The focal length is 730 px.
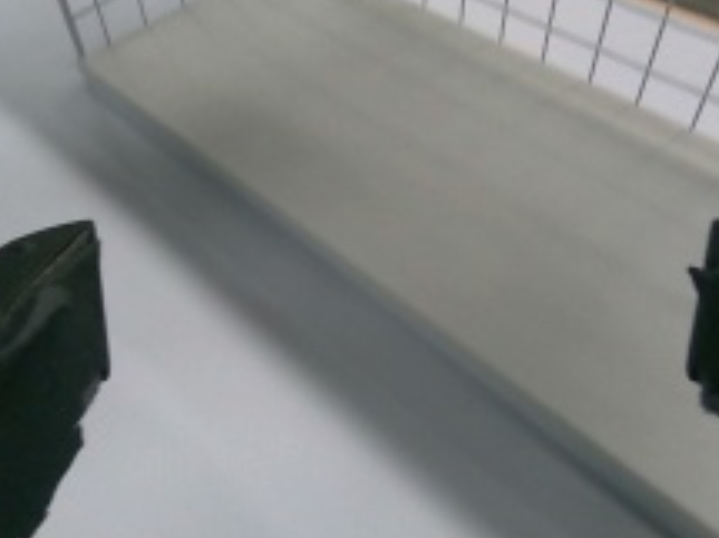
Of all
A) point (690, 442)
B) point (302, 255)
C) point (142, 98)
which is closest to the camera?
point (690, 442)

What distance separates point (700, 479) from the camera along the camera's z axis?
0.728 feet

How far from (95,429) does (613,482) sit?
17.2 cm

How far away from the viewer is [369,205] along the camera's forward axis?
29.5 cm

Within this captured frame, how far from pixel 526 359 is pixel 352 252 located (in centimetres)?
7.6

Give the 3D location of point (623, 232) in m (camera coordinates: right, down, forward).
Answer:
(0.101, -0.014, 0.281)

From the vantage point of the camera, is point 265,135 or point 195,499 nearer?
point 195,499

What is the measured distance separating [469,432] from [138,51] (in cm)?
25.5

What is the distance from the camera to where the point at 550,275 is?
26.9 centimetres

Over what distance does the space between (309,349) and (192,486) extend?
63 millimetres

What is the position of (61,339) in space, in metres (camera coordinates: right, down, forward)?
(-0.033, 0.008, 0.080)

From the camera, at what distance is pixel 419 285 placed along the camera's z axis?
0.882ft

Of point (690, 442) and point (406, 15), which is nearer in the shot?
point (690, 442)

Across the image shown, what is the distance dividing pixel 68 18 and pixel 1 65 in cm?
6.7

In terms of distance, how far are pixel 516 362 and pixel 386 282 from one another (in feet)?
0.18

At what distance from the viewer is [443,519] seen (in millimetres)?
233

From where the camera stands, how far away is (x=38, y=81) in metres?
0.38

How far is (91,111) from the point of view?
36.2cm

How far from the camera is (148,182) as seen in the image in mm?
328

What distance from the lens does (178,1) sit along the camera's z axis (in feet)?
1.35

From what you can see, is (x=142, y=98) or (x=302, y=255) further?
(x=142, y=98)

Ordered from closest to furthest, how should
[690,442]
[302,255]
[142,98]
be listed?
1. [690,442]
2. [302,255]
3. [142,98]

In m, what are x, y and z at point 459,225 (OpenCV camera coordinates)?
(0.039, -0.017, 0.286)
